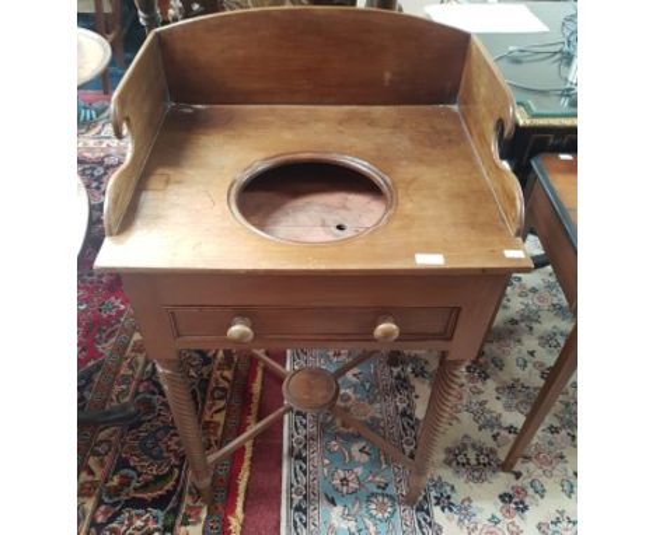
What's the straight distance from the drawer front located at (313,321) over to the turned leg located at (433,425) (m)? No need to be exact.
0.4 m
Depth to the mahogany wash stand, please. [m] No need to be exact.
1.4 m
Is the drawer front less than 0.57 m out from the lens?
No
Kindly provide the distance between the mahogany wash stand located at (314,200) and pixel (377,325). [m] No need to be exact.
0.3 m
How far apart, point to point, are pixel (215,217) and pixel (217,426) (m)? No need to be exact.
0.8 m
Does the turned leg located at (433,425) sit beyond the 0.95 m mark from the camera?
Yes
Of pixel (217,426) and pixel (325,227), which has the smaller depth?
Pixel (325,227)
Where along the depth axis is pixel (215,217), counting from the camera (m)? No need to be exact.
1.2 m
